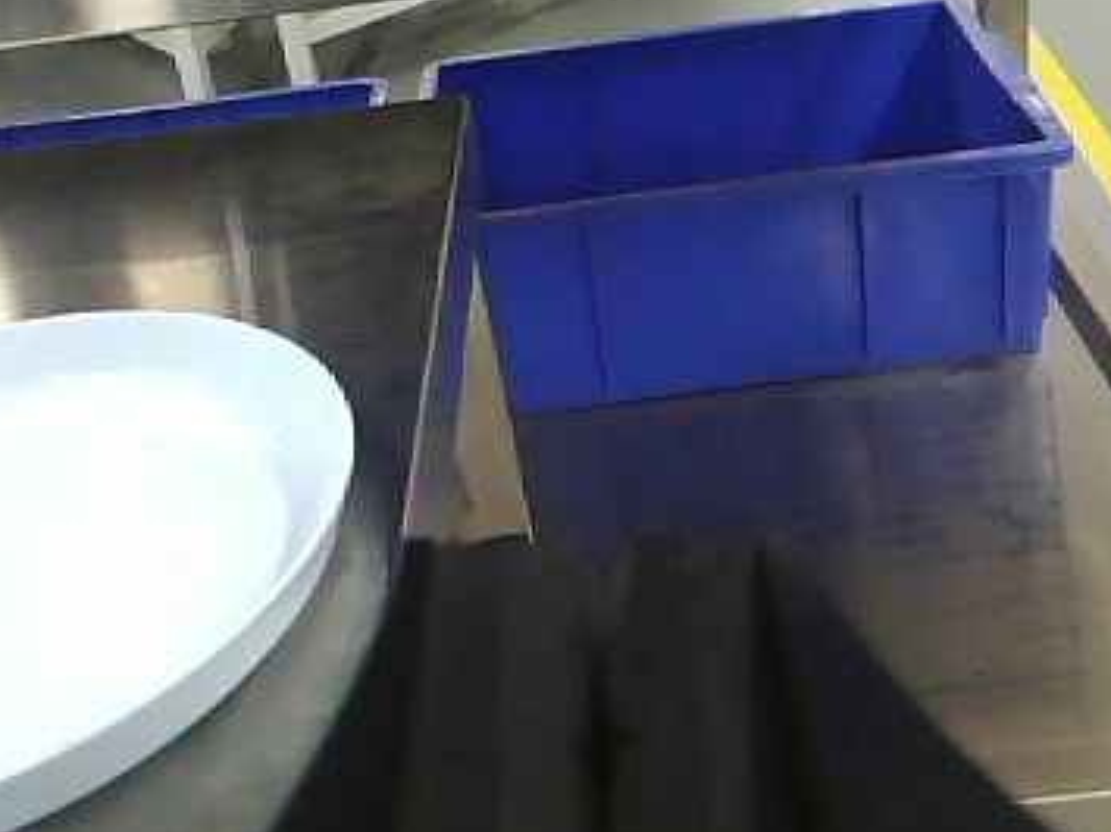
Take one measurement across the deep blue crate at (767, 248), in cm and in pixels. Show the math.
True size ~ 28.3 cm
Endpoints: (740, 27), (783, 378)
Size in pixels = sqrt((783 - 740)**2 + (378 - 27)**2) = 354 px
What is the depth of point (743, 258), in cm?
114.5
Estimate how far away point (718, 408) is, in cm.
118.6
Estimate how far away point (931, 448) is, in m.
1.09
